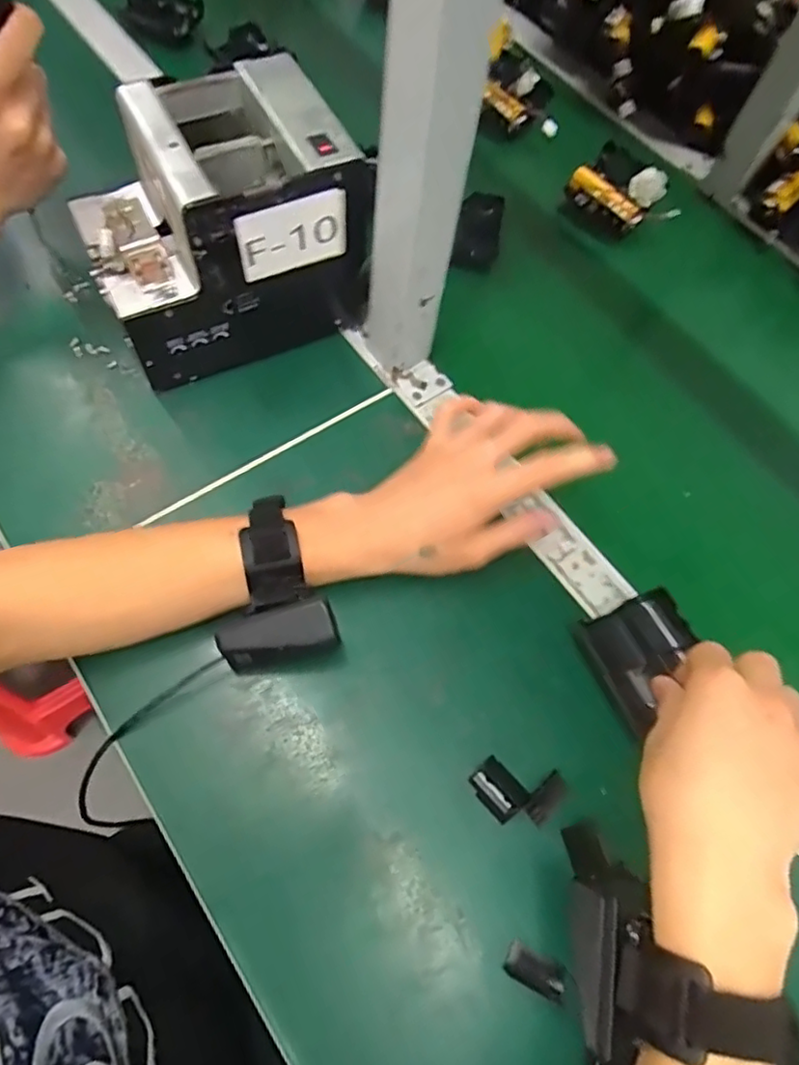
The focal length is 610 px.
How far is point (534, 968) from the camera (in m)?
0.330
